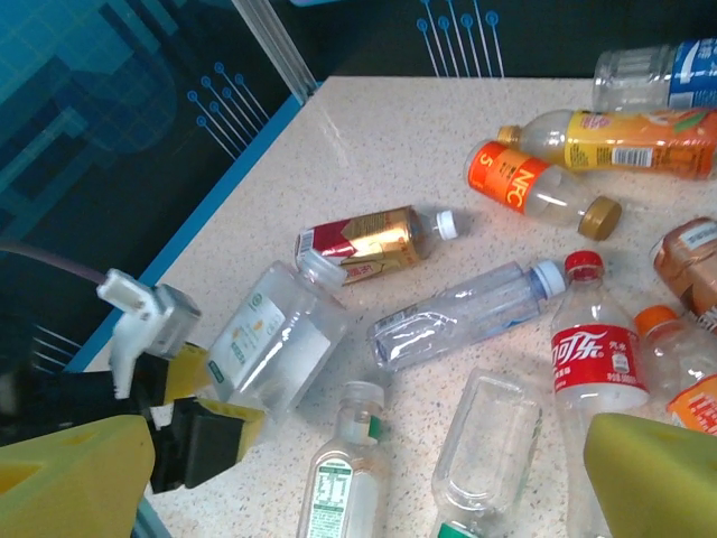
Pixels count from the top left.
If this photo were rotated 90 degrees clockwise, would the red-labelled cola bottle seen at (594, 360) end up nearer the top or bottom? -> Bottom
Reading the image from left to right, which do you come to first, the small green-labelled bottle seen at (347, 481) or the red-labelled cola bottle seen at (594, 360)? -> The small green-labelled bottle
